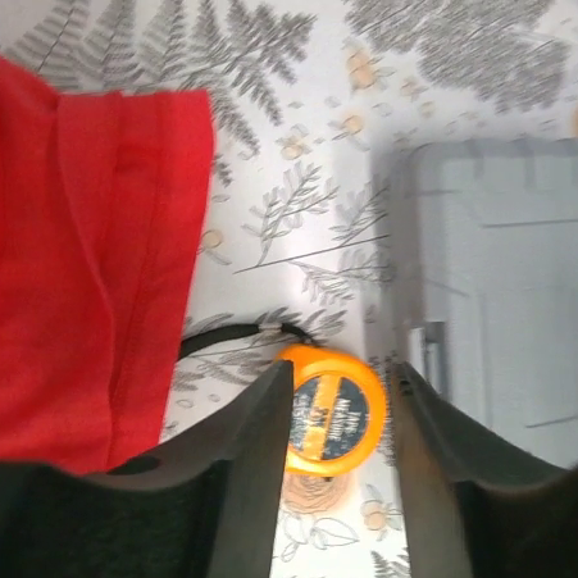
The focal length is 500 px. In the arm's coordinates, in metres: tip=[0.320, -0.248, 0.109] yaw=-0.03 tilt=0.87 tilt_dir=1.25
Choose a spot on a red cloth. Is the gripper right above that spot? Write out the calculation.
Red cloth: at (74, 194)
Where the gripper would land: (281, 337)
Error right in the picture ≈ -0.084 m
Error up in the picture ≈ 0.060 m
Picture right, in the arm's axes = (cos(yaw), sin(yaw)) = (cos(-0.03), sin(-0.03)) = (1.000, -0.030)
Picture up, in the arm's axes = (-sin(yaw), cos(yaw)) = (0.030, 1.000)
Move = error right × picture right + error up × picture up = -0.084 × (1.000, -0.030) + 0.060 × (0.030, 1.000) = (-0.082, 0.063) m
Goal = tip + move = (0.320, -0.248) + (-0.082, 0.063) = (0.238, -0.185) m
Distance to move = √((-0.082)² + 0.063²) = 0.103 m
Lined up (within 0.02 m)? 0.103 ≥ 0.02, so no
